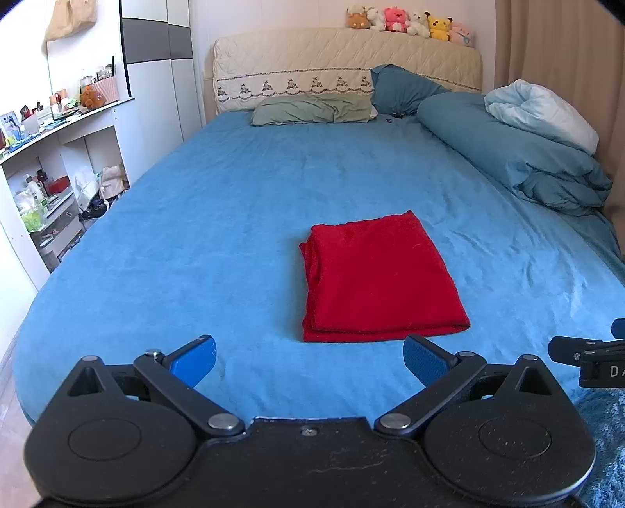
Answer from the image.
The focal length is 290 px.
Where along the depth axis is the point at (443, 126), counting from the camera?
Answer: 98.0 centimeters.
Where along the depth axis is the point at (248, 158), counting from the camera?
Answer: 88.8 centimeters.
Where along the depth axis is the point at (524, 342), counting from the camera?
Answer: 29.3 centimeters.
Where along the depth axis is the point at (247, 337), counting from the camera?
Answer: 34.8 centimeters.
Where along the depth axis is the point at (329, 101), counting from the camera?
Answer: 129.9 centimeters.
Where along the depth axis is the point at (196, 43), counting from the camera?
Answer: 133.8 centimeters.
